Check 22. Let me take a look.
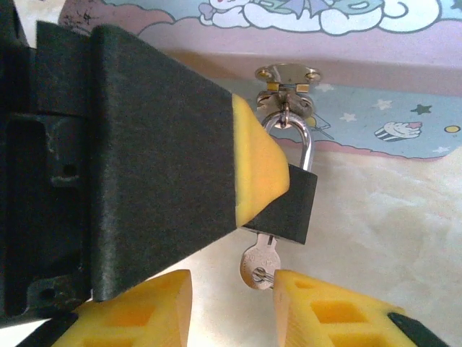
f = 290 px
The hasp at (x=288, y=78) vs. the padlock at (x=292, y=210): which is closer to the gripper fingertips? the padlock
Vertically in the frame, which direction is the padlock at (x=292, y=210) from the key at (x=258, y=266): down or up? up
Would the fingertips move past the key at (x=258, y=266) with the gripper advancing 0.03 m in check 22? yes
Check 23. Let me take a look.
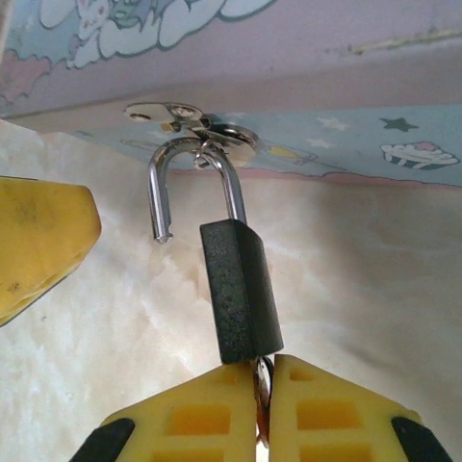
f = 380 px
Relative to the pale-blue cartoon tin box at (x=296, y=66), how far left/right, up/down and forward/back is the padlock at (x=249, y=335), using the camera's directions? left: 0.007 m, down: 0.045 m and forward: 0.017 m
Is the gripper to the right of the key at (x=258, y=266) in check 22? no
